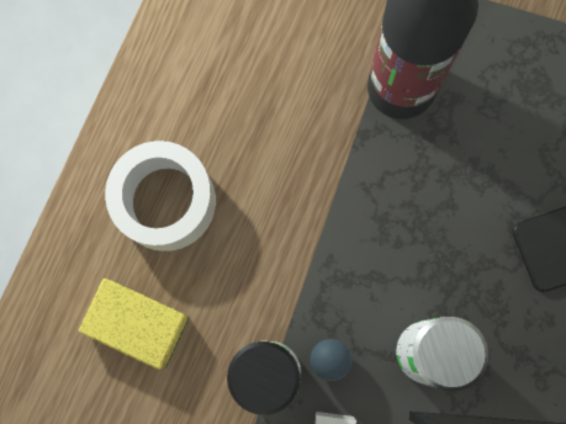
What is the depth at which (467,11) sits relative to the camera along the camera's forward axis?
58.8 centimetres

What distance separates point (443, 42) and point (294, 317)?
12.51 inches

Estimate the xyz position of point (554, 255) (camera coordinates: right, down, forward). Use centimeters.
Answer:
(28.3, 4.6, 74.6)

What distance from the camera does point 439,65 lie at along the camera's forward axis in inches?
25.47

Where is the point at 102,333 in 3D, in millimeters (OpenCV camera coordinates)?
(-188, 127, 722)

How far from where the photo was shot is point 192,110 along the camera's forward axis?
799 millimetres

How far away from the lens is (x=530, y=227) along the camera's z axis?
752mm

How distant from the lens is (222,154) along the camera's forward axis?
789 mm

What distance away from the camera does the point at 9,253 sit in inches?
59.99

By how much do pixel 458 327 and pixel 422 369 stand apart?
0.049 m

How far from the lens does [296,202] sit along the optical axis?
2.545ft

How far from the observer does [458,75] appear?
0.794 metres

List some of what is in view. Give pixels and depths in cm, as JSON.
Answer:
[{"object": "bottle", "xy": [427, 19], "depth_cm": 58.1}, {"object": "ball", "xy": [331, 360], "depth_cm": 69.8}]
